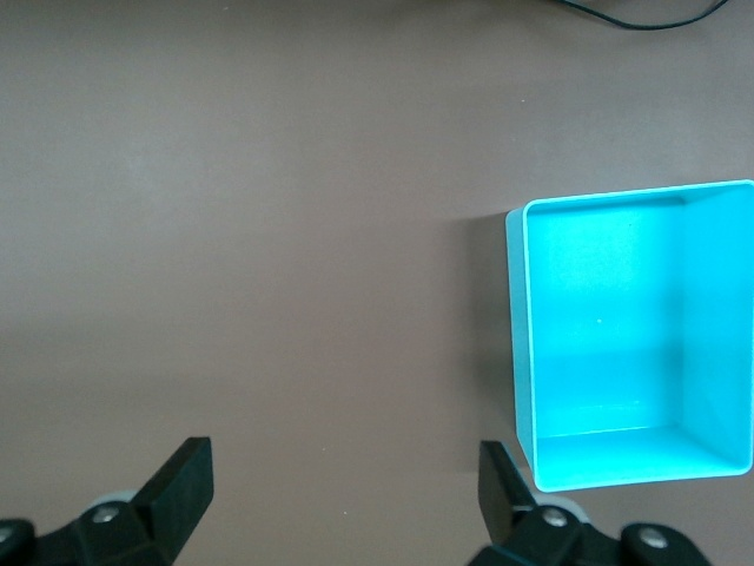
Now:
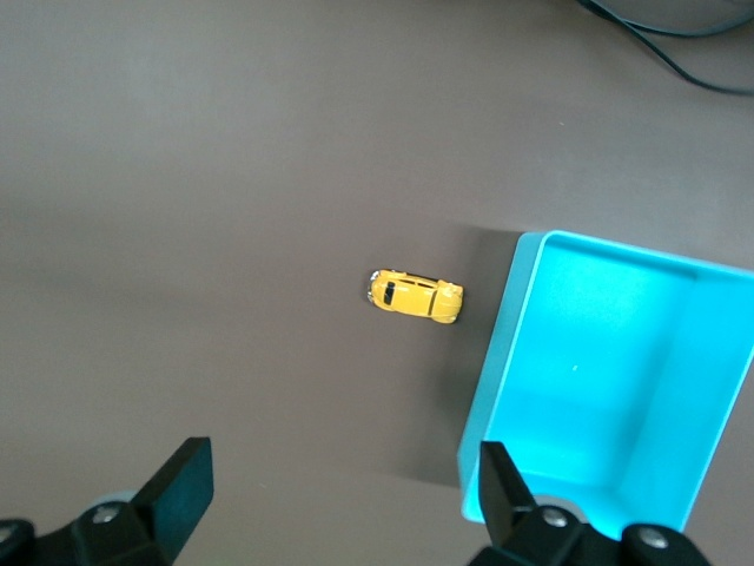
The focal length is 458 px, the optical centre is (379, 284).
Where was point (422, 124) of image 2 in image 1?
[393, 138]
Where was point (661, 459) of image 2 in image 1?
[710, 384]
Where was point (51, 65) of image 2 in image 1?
[57, 182]
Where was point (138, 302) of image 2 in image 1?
[182, 370]
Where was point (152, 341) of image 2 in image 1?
[204, 402]
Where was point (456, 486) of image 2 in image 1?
[525, 464]
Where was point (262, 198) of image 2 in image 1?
[268, 245]
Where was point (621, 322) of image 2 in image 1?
[632, 266]
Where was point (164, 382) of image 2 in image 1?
[224, 438]
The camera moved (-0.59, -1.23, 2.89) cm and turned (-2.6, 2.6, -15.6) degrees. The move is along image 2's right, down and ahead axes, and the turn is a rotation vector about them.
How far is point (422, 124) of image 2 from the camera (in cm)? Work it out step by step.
Match in image 1: (393, 138)
Lens distortion: small
With the camera's turn undone = (393, 138) rotated by (2.6, -2.6, 15.6) degrees = (415, 122)
Shift in x = 415 - 422 = -7 px, too small to triangulate
Estimated depth ≈ 50.8 cm
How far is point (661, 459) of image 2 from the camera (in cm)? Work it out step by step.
Match in image 1: (710, 384)
Lens distortion: small
With the camera's turn undone = (710, 384) rotated by (2.6, -2.6, 15.6) degrees = (641, 439)
Shift in x = 641 - 661 = -20 px
Pixels from centre = 641 - 379 = 262 px
Depth = (focal length × move right - pixels from centre × move ahead) / shift = (458 × (-0.59) - 262 × 2.89) / (-20) = (-270.22 - 757.18) / (-20) = -1027.4 / (-20) = 51.4 cm
